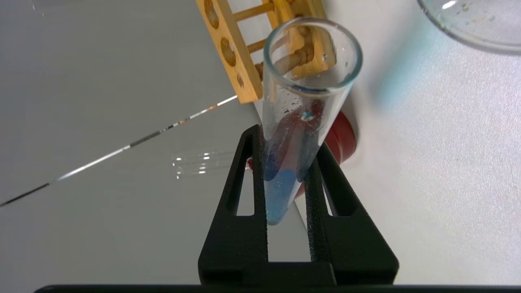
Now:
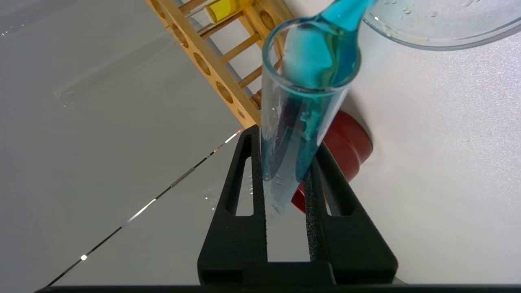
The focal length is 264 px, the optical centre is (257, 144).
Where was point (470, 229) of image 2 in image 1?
[427, 242]
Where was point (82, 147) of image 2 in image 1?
[31, 77]
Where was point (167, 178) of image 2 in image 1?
[128, 136]
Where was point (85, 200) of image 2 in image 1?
[23, 140]
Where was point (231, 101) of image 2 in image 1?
[232, 64]
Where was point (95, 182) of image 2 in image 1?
[40, 123]
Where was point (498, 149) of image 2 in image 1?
[485, 171]
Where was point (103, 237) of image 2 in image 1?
[38, 186]
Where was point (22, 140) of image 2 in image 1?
out of view
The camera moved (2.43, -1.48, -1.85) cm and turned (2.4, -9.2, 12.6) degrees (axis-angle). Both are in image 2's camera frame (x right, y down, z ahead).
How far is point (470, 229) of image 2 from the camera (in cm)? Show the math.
Match in image 1: (427, 242)
Lens distortion: small
With the camera's turn undone = (427, 242) rotated by (-2.4, 9.2, -12.6) degrees = (520, 218)
Disparity in x = 520 - 470 = 50 px
Pixels from centre = 520 - 257 = 263 px
Depth = (focal length * move right - pixels from centre * move ahead) / disparity = (264 * 2.43 - 263 * (-1.85)) / 50 = (641.52 - (-486.55)) / 50 = 1128.07 / 50 = 22.6 cm
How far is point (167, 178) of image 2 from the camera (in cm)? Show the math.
Match in image 1: (128, 136)
Lens distortion: small
With the camera's turn undone = (128, 136) rotated by (-2.4, 9.2, -12.6) degrees = (179, 169)
Disparity in x = 179 - 167 = 12 px
Pixels from centre = 179 - 257 = -78 px
Depth = (focal length * move right - pixels from centre * move ahead) / disparity = (264 * 2.43 - (-78) * (-1.85)) / 12 = (641.52 - 144.3) / 12 = 497.22 / 12 = 41.4 cm
